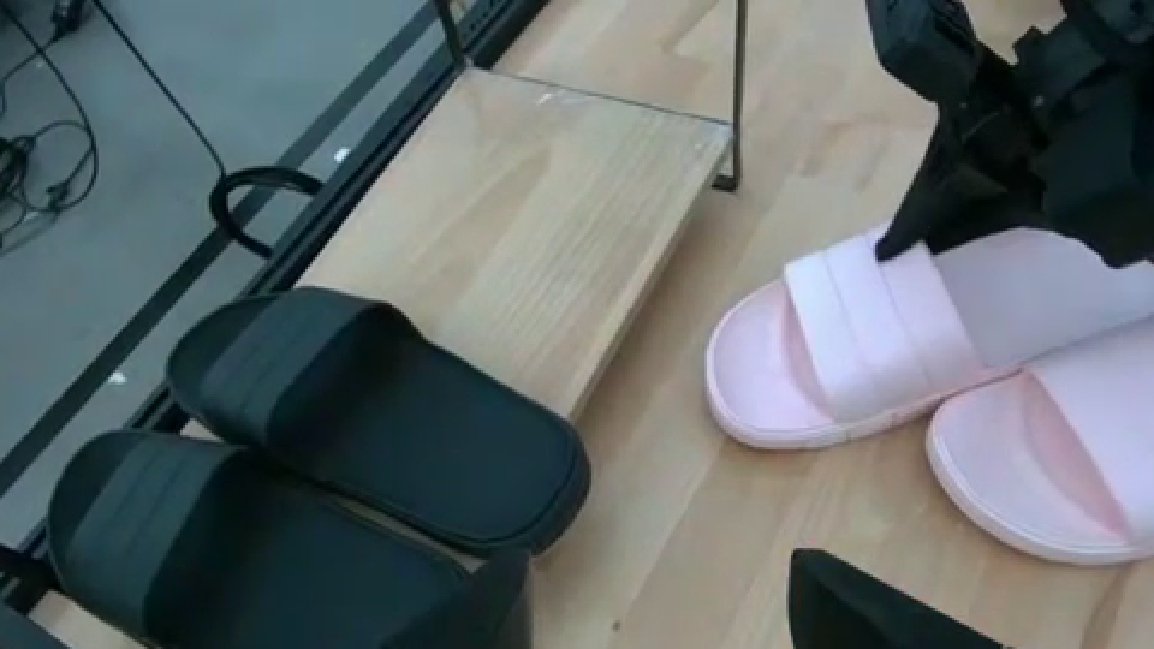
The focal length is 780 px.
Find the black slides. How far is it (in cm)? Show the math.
Location: (306, 469)
Edge pixels: (344, 494), (422, 337)
Size in the image = √((422 − 344)² + (494 − 337)²) = 175 px
Physical size ≈ 8.7 cm
Distance = focal length × physical size / size in the image = 780 × 8.7 / 175 = 38.8 cm
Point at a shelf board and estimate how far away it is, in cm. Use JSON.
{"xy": [513, 217], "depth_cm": 45.7}
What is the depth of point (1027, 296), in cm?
41.3
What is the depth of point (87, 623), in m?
0.427
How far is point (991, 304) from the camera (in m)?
0.413
